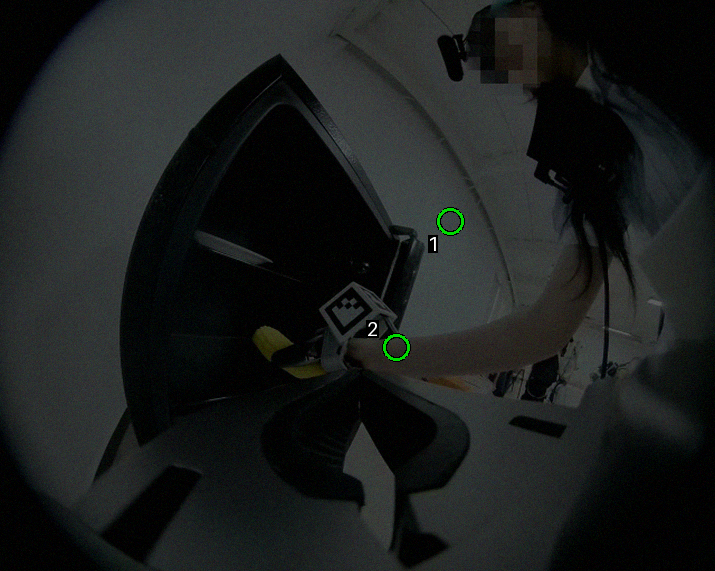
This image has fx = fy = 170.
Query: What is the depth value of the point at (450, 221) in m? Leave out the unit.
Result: 1.60
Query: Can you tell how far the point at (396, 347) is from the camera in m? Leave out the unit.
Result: 0.21
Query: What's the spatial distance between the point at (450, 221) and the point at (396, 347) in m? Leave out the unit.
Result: 1.84
